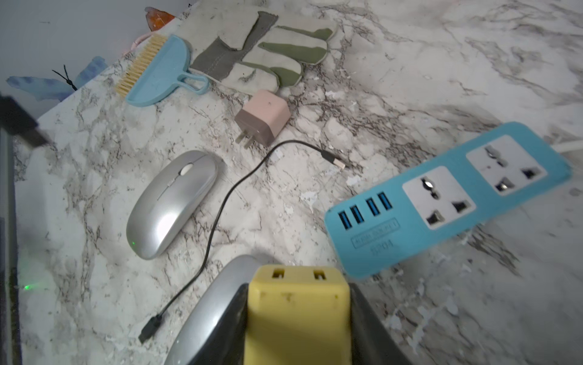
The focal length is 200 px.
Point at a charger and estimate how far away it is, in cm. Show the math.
Location: (267, 119)
Edges: (243, 106), (279, 133)
Apparent size = √((279 - 243)² + (133 - 106)²) = 45 px
Physical size ≈ 4.5 cm
Depth = focal length · physical size / apparent size = 200 · 4.5 / 45 = 20.0 cm
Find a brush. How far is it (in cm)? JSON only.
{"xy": [158, 70], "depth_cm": 30.1}
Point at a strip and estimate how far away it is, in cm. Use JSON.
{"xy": [441, 196], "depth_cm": 13.9}
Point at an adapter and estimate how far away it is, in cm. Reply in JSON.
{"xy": [298, 316], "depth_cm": 7.5}
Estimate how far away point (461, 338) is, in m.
0.133
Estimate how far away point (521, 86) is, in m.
0.187
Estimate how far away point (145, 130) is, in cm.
27.4
